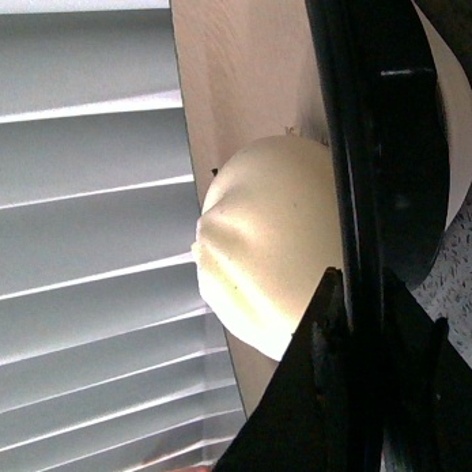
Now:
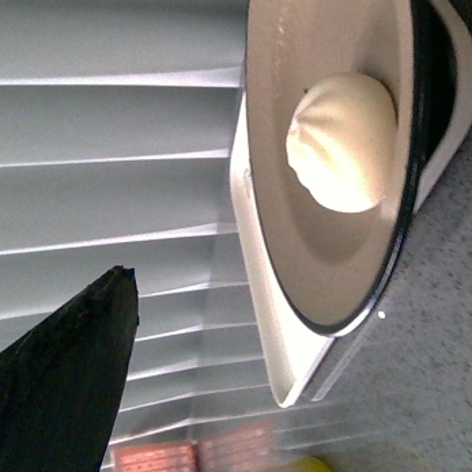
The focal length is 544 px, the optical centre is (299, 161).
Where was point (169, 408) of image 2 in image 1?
[181, 433]
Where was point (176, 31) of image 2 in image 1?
[135, 51]
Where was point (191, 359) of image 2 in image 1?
[197, 384]
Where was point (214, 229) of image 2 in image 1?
hidden
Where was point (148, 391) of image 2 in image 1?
[158, 419]
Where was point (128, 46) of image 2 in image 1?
[83, 73]
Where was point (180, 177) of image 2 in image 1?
[162, 202]
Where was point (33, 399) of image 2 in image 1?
on the gripper
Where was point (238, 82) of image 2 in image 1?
hidden
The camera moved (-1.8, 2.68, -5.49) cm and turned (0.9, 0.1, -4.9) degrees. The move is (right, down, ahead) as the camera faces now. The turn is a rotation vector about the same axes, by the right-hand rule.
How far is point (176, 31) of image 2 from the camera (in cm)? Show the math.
Match in image 1: (135, 51)
Lens distortion: small
Corrected for the turn = (135, 51) rotated by (-0.9, -0.1, 4.9) degrees = (144, 46)
Disparity in x = 144 − 176 = -32 px
Pixels from centre = 144 − 299 = -155 px
Depth = (focal length × move right − pixels from centre × move ahead) / disparity = (544 × (-1.8) − (-155) × (-5.49)) / (-32) = (-979.2 − 850.95) / (-32) = -1830.15 / (-32) = 57.2 cm
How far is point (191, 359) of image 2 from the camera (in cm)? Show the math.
Match in image 1: (197, 384)
Lens distortion: small
Corrected for the turn = (197, 384) rotated by (-0.9, -0.1, 4.9) degrees = (176, 384)
Disparity in y = 384 − 359 = 25 px
Pixels from centre = 384 − 161 = 223 px
Depth = (focal length × move down − pixels from centre × move ahead) / disparity = (544 × 2.68 − 223 × (-5.49)) / 25 = (1457.92 − (-1224.27)) / 25 = 2682.19 / 25 = 107.3 cm
